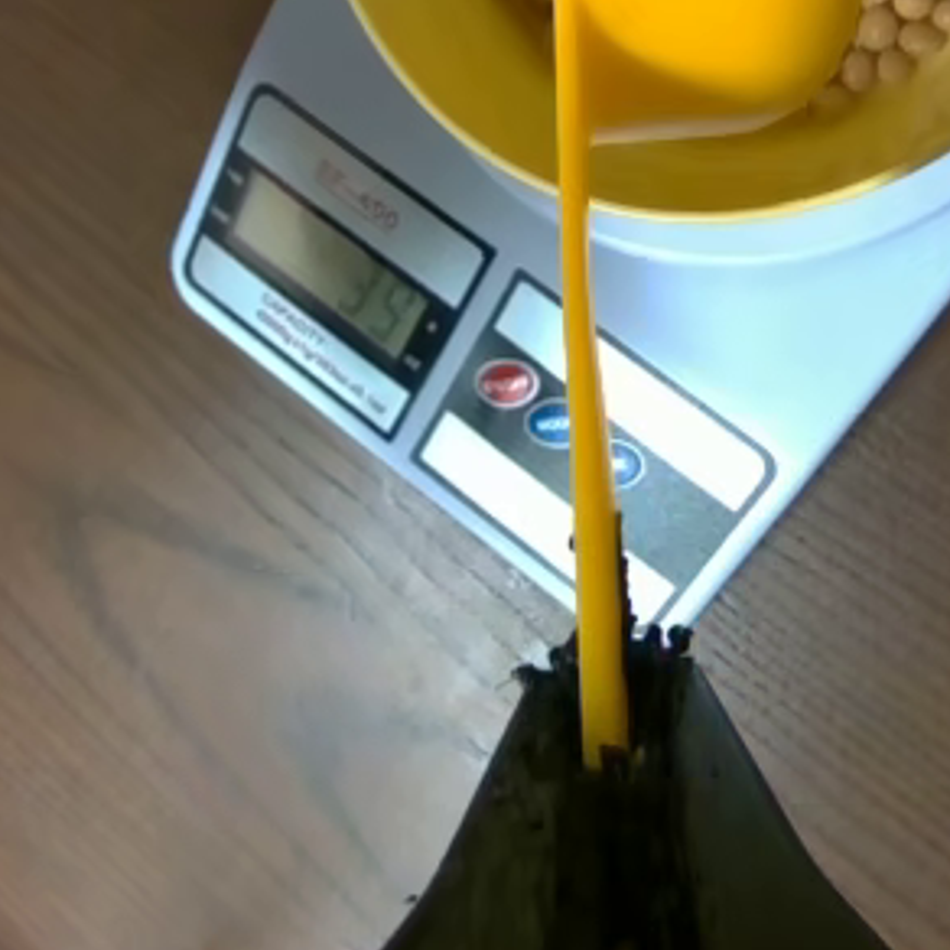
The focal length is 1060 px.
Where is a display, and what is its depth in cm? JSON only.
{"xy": [281, 226], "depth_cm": 24.2}
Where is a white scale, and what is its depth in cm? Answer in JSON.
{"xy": [369, 255], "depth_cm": 23.5}
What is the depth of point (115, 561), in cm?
30.0
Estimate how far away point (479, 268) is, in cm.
22.5
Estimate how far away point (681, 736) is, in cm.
7.6
